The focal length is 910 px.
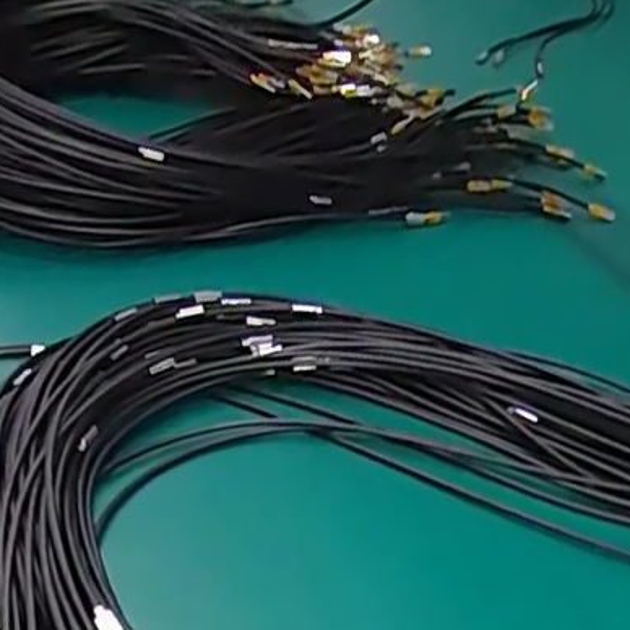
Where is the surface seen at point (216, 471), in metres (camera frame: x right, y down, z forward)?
(-0.050, 0.080, 0.458)

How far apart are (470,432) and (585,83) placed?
1.175 metres

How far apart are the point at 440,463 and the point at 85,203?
0.284 metres

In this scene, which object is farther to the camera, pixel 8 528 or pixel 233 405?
pixel 233 405

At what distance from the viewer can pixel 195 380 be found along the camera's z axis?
485mm

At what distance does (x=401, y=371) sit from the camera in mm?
506

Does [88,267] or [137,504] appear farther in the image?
[88,267]

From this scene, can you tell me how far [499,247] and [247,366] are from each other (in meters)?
0.300

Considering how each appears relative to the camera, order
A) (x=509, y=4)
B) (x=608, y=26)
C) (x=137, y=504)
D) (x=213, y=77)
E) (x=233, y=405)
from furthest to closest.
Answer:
(x=608, y=26)
(x=509, y=4)
(x=213, y=77)
(x=233, y=405)
(x=137, y=504)

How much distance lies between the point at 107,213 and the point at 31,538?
27.2cm

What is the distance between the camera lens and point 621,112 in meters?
1.605

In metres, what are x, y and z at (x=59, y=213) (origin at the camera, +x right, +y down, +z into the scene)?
(-0.167, -0.067, 0.590)

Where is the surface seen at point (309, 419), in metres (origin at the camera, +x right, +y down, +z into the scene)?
(-0.003, 0.056, 0.486)

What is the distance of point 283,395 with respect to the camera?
501 mm

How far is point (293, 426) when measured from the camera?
1.585 ft

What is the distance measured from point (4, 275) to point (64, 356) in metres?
0.144

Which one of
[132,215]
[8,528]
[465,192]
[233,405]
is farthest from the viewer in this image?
[465,192]

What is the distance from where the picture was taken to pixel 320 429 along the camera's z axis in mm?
483

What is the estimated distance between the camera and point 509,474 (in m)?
0.476

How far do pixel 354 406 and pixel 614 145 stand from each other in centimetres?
129.9

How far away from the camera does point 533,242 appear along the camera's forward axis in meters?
0.732

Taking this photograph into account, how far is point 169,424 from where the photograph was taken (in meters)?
0.466

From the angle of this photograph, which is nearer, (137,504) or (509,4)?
(137,504)
